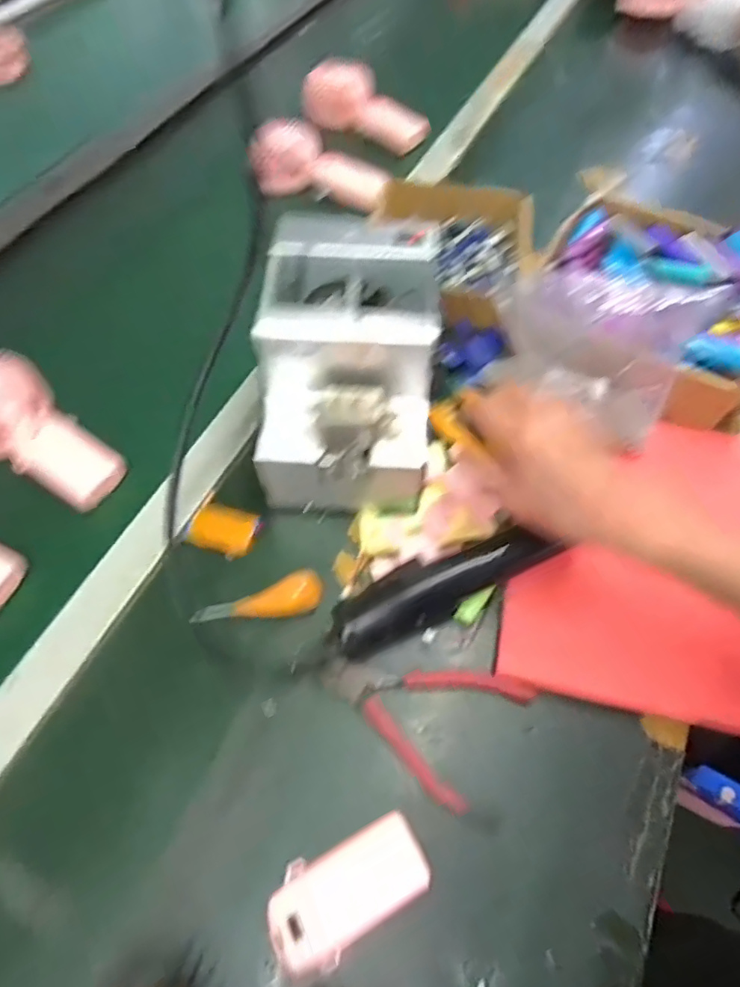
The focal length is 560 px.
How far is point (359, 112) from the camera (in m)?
0.736
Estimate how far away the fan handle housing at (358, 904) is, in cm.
34.2
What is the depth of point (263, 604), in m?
0.423
